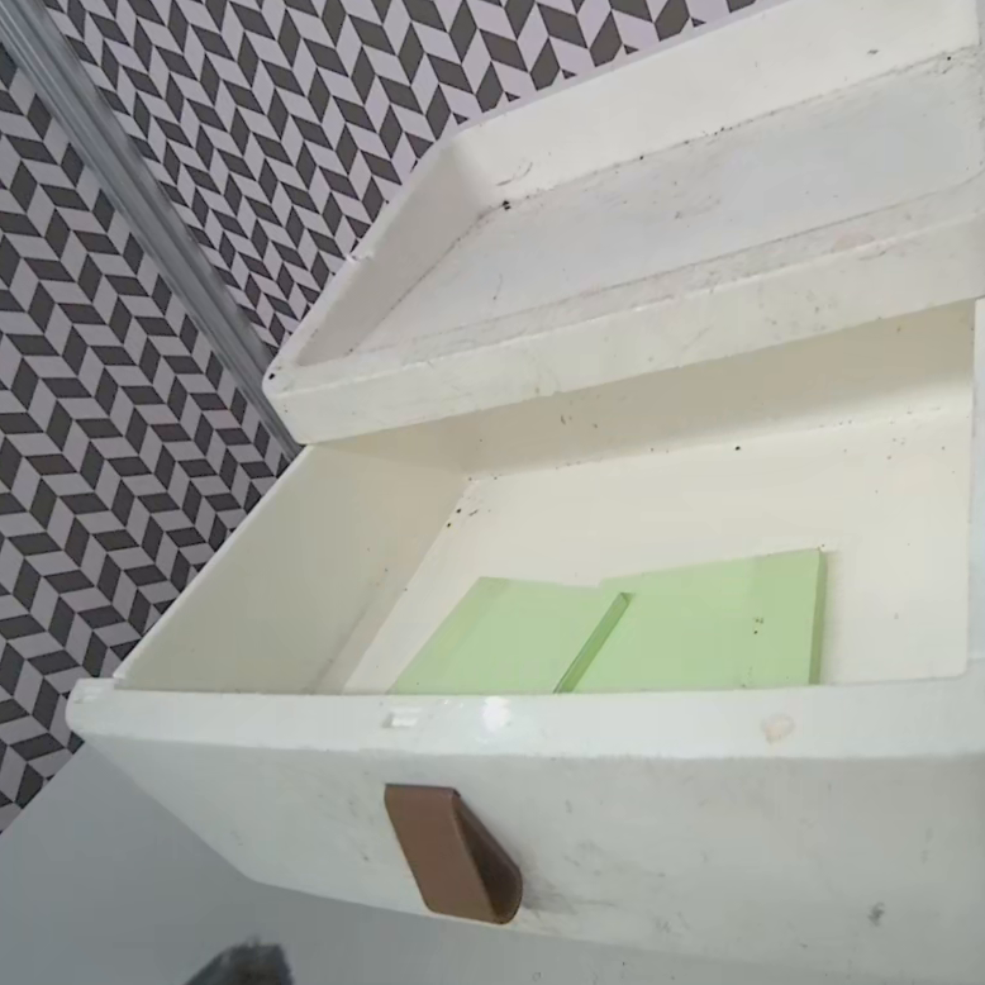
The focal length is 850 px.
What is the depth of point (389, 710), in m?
0.190
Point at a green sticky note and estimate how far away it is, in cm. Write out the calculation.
Position in the image: (724, 622)
Opposite edges: (617, 624), (821, 617)
Apparent size = √((821 - 617)² + (624 - 617)²) = 204 px
Real size ≈ 6.5 cm
Depth = focal length · real size / apparent size = 850 · 6.5 / 204 = 27.1 cm
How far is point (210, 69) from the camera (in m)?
0.668
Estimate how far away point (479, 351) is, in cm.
26.6
